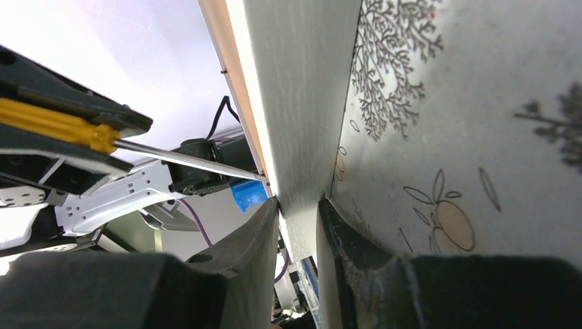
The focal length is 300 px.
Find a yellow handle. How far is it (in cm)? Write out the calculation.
Pixel: (61, 126)
Edges: (54, 138), (61, 113)
Span in pixels = sqrt((61 - 54)^2 + (138 - 113)^2) = 26 px
Real span: about 1.3 cm
Depth = focal length * real span / span in pixels = 300 * 1.3 / 26 = 15.0 cm
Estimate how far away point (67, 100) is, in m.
0.146
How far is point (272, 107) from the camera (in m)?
0.085
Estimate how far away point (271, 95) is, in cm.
8.2
